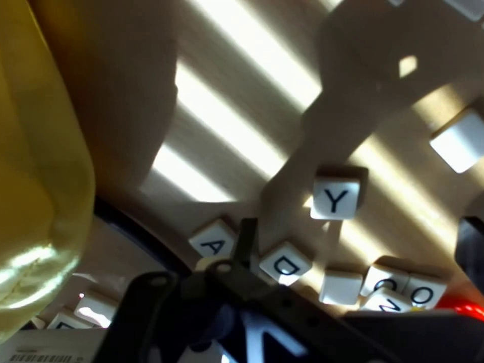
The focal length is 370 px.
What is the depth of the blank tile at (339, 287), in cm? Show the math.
Real size: about 1.8 cm
Edge pixels: (322, 285), (359, 291)
Size in the image = sqrt((359 - 322)^2 + (291 - 285)^2) = 37 px
Depth = focal length * real size / size in the image = 370 * 1.8 / 37 = 18.0 cm
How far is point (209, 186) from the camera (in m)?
0.16
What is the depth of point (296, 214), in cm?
16.3
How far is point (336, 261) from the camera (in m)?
0.17
